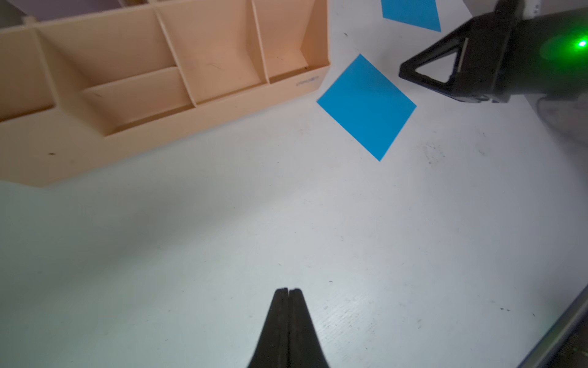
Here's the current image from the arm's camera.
> Not the pixel distance, the real one: how far is the spot at pixel [468, 113] from the spot at pixel [200, 39]? Roughly is fine.
approximately 41 centimeters
> What's the depth to the spot at pixel [439, 122]? Roughly is fine.
approximately 33 centimeters
> How far off is the spot at pixel [468, 113] from whoever took this picture? Roughly is fine.
approximately 35 centimeters
> Depth reading at the spot at pixel [493, 329]? Roughly is fine.
approximately 27 centimeters
> Along the viewing direction, how far away is the spot at pixel [56, 326]? Roughly is fine.
approximately 18 centimeters
> Which of the spot at pixel [479, 137] and the spot at pixel [200, 39] is at the greater distance from the camera?
the spot at pixel [479, 137]
